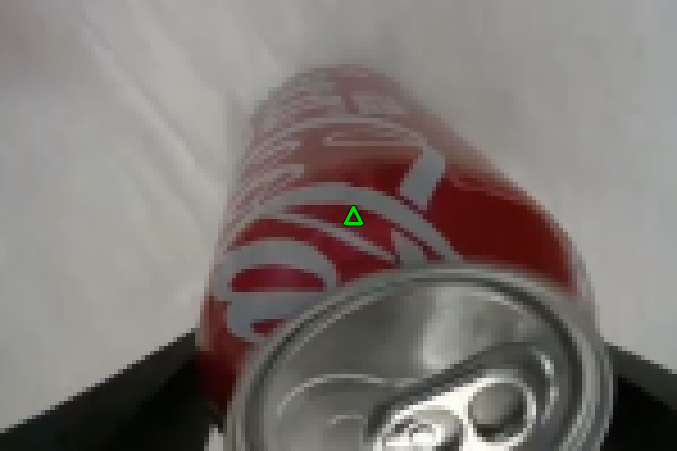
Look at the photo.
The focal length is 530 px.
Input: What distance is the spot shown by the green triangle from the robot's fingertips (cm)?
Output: approximately 4.3 cm
